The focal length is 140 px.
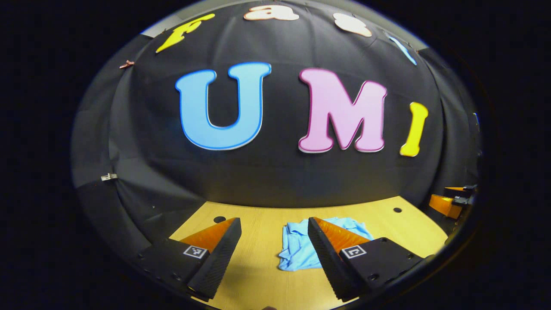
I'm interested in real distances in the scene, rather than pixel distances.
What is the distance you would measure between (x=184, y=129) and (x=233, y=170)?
8.70 inches

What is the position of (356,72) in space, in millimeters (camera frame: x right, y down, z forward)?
(241, -299, 299)

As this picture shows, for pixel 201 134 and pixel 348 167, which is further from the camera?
pixel 348 167

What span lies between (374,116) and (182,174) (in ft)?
2.366

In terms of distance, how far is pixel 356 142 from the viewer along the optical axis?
384mm

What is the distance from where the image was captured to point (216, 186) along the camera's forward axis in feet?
1.569

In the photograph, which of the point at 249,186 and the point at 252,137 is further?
the point at 249,186

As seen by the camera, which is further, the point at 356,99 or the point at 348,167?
the point at 348,167

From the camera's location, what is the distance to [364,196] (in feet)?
1.627

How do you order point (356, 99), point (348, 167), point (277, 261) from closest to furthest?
1. point (277, 261)
2. point (356, 99)
3. point (348, 167)

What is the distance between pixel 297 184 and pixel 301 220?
6.59 inches

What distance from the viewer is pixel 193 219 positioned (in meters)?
0.422

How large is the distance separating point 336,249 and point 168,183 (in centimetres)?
63.4

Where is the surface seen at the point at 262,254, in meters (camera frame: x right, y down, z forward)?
(-0.046, 0.314, 0.305)

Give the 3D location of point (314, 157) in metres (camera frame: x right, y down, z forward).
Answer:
(0.109, -0.002, 0.408)

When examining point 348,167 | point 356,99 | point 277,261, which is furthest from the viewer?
point 348,167

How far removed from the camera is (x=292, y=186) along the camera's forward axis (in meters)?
0.467

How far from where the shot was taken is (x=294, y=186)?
18.39 inches

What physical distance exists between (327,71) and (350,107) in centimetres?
13.7

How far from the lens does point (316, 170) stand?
1.415 feet

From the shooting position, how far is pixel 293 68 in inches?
12.01

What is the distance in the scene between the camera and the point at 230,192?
496 mm

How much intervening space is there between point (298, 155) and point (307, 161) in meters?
0.037
